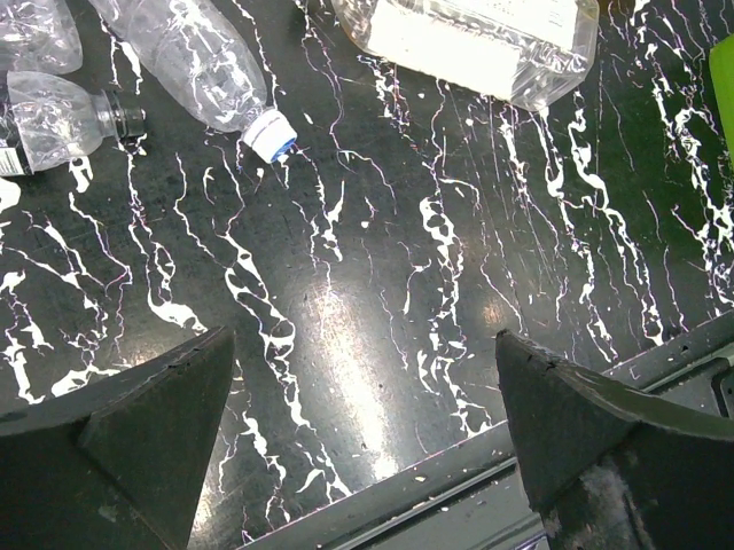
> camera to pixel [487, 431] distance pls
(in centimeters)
About 38.0 centimeters from the camera.
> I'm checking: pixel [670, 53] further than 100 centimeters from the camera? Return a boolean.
false
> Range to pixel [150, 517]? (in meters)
Maybe 0.093 meters.
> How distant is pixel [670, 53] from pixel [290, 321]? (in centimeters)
About 48.2 centimeters, straight-line.
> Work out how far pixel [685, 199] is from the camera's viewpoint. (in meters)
Its depth is about 0.457 meters.
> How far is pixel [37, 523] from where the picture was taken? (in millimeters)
64 millimeters from the camera.
